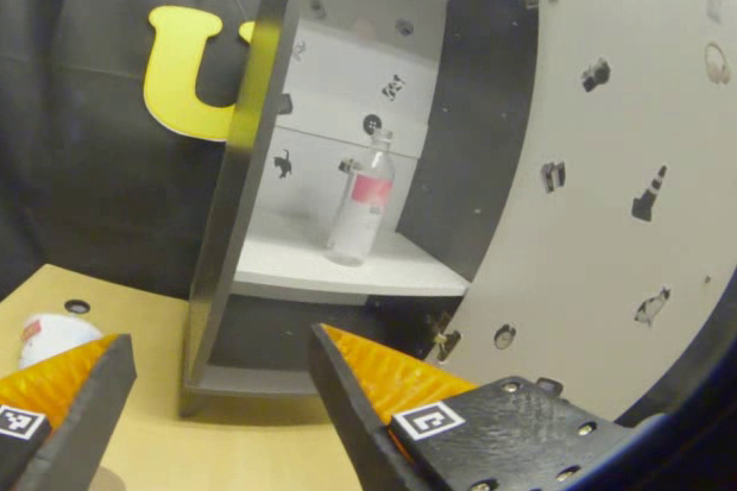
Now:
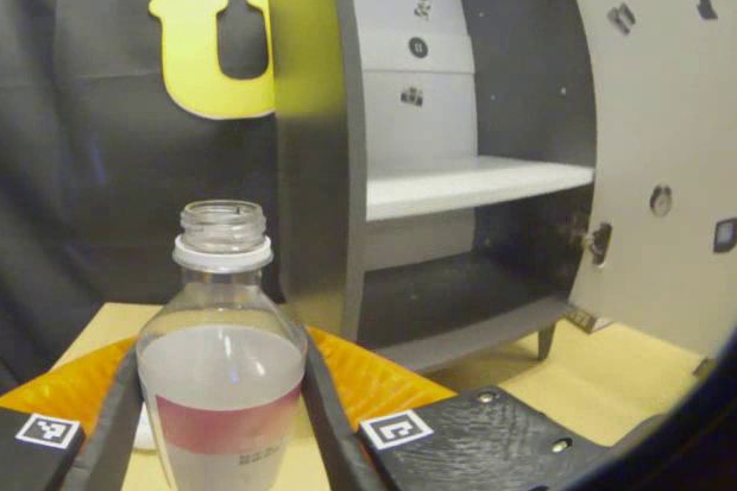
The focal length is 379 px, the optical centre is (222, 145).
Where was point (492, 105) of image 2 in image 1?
[421, 194]
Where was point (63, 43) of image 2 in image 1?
[65, 31]
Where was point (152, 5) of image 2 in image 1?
[152, 15]
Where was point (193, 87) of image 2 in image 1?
[166, 100]
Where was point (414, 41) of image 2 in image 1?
[370, 117]
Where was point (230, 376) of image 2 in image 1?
hidden
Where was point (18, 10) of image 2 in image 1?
out of view
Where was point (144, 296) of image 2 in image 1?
[80, 266]
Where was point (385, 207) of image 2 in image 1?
[250, 273]
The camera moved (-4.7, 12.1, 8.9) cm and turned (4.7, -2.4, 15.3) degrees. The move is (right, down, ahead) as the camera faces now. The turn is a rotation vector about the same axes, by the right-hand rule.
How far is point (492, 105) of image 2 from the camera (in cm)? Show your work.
Same point in image 1: (421, 194)
Lens distortion: too large to triangulate
Estimated depth ~ 54.2 cm
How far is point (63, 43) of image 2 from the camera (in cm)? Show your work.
Same point in image 1: (65, 31)
Lens distortion: too large to triangulate
Estimated depth ~ 76.5 cm
